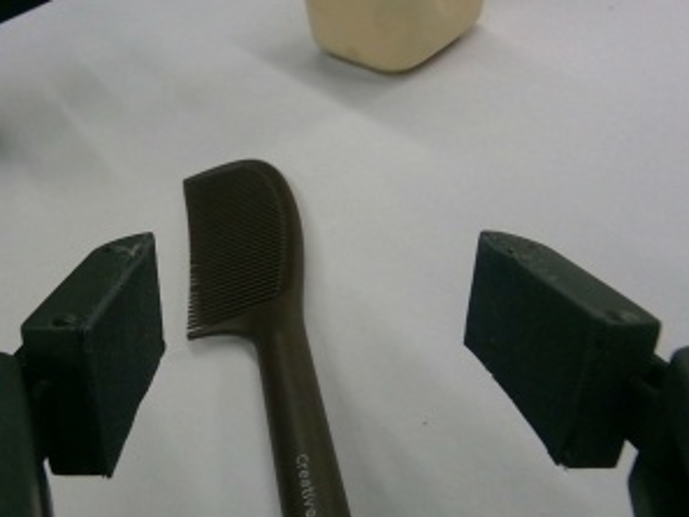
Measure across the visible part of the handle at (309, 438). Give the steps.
True span ~ 1.6 cm
Edge pixels: (275, 447), (329, 434)
Span in pixels = sqrt((329 - 275)**2 + (447 - 434)**2) = 56 px
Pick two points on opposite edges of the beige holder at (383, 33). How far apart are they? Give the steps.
True span ~ 8.3 cm
Edge pixels: (314, 35), (460, 35)
Span in pixels = 460 - 314 = 146 px
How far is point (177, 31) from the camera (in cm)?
39.2
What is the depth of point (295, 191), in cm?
24.1
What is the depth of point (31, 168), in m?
0.310
